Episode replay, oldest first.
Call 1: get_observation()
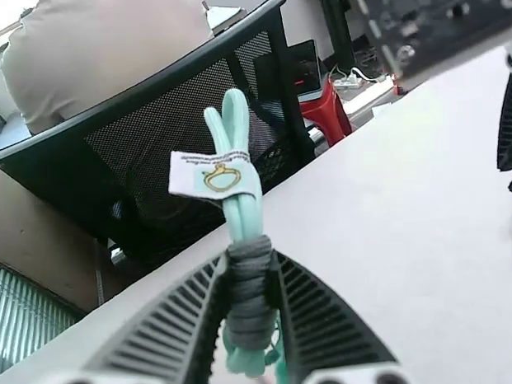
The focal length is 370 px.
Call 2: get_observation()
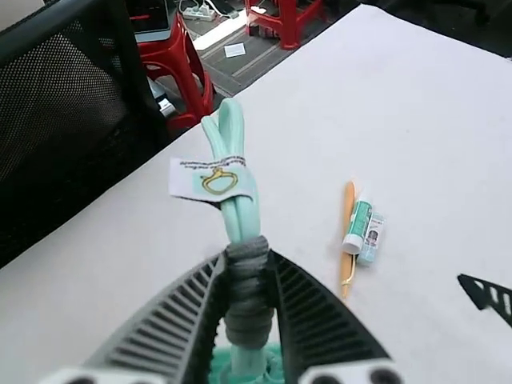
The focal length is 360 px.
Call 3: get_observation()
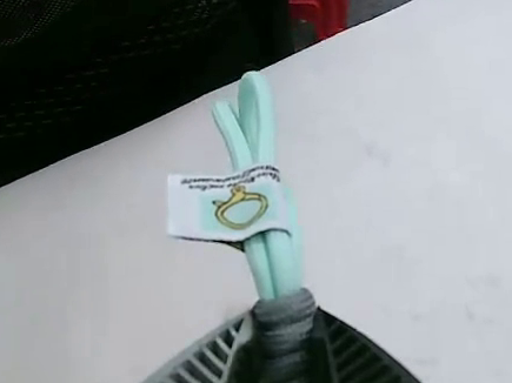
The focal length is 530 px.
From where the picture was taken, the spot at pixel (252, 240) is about 5 inches away.
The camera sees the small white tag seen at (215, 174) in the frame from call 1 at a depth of 5 inches.
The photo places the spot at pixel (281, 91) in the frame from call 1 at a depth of 27 inches.
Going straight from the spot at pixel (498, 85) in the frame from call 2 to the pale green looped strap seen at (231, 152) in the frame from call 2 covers 20 inches.
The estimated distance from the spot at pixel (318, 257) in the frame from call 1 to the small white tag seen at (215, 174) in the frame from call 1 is 13 inches.
